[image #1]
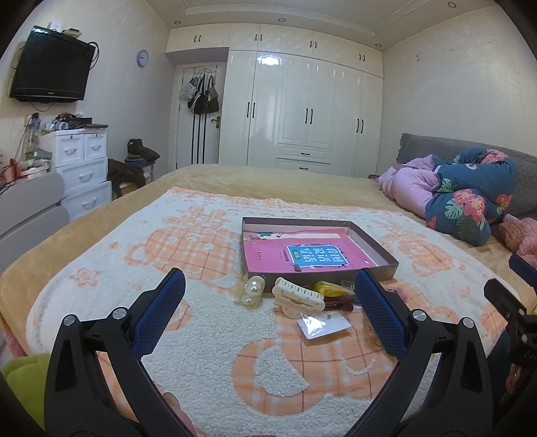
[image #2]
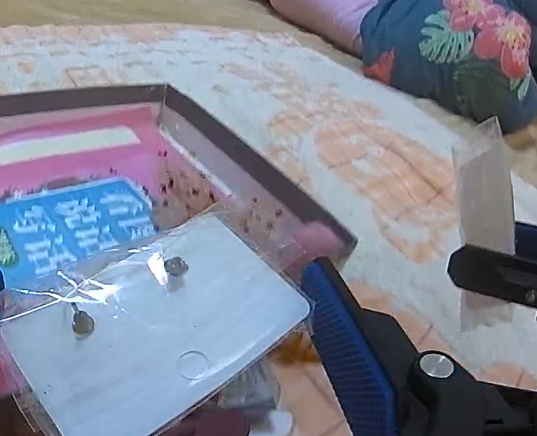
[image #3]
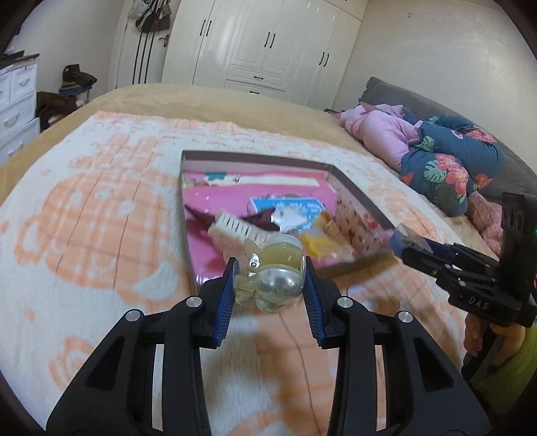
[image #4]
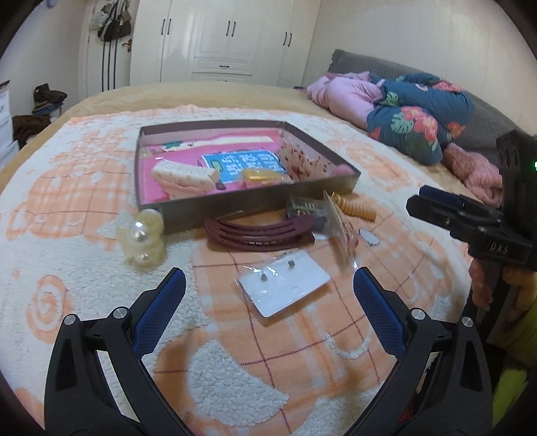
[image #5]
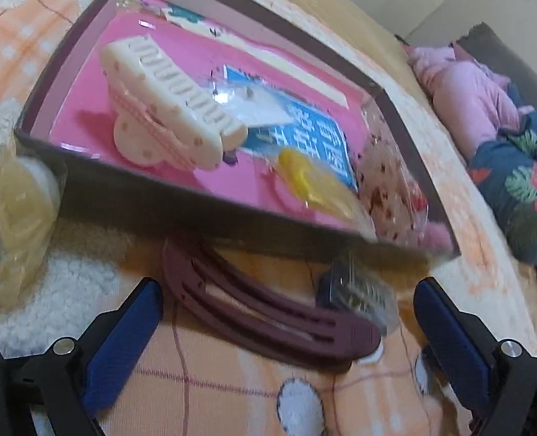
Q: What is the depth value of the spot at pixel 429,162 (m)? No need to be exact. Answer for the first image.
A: about 1.4 metres
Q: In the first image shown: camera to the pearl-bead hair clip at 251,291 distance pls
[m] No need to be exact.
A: about 0.3 metres
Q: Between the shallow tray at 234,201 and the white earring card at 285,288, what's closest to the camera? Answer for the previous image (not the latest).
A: the white earring card
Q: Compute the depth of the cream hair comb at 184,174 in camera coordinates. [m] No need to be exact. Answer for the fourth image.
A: about 0.2 metres
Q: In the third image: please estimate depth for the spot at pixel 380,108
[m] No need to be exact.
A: about 1.4 metres
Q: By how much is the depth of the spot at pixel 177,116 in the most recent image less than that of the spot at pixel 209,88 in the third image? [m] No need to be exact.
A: 1.1 metres
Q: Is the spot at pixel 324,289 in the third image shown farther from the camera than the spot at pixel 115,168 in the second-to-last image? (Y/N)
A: N
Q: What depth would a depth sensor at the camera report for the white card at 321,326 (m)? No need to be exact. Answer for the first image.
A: about 0.2 metres
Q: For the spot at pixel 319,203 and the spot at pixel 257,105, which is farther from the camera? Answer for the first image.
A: the spot at pixel 257,105
